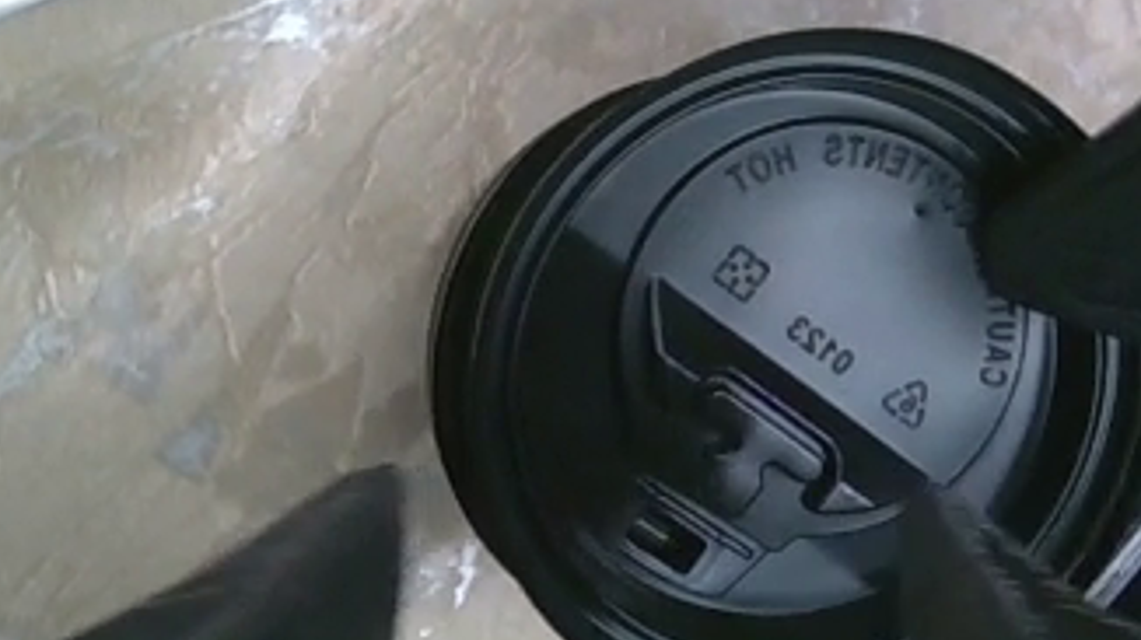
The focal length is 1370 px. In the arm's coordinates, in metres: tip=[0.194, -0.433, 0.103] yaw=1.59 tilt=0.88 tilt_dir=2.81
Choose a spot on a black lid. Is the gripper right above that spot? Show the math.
Black lid: pixel (726, 340)
Where the gripper would land: (564, 466)
Gap right in the picture ~ 0.020 m
Gap up in the picture ~ 0.017 m
Picture right, in the arm's axes = (cos(yaw), sin(yaw)) = (cos(1.59), sin(1.59)) = (-0.019, 1.000)
Picture up, in the arm's axes = (-sin(yaw), cos(yaw)) = (-1.000, -0.019)
Move = gap right * picture right + gap up * picture up = 0.020 * (-0.019, 1.000) + 0.017 * (-1.000, -0.019) = (-0.017, 0.020) m
New position = tip + move = (0.194, -0.433) + (-0.017, 0.020) = (0.177, -0.413) m
Length of the move = sqrt((-0.017)**2 + 0.020**2) = 0.026 m
Lined up (within 0.02 m)? 0.026 >= 0.02, so no
